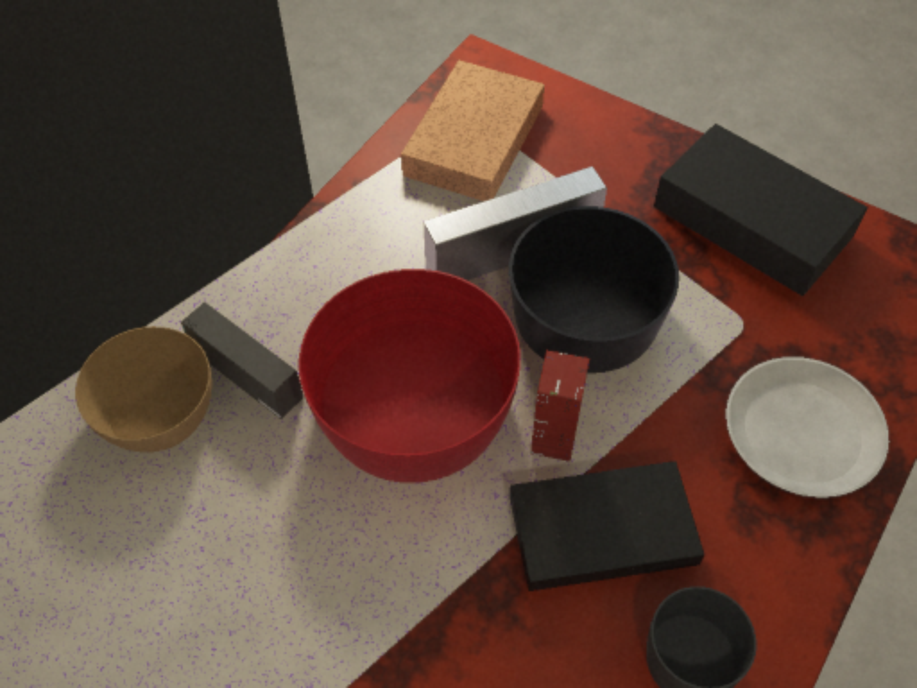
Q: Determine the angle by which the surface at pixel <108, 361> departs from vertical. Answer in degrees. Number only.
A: 13
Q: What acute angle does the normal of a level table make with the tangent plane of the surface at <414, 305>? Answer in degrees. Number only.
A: 11
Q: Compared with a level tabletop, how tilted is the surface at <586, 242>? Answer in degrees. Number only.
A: 82
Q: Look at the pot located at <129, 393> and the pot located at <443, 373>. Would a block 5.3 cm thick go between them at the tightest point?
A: Yes
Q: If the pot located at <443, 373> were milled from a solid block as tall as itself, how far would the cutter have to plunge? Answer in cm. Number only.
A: 6.4
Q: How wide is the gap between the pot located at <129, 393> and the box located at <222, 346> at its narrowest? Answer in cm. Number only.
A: 0.6
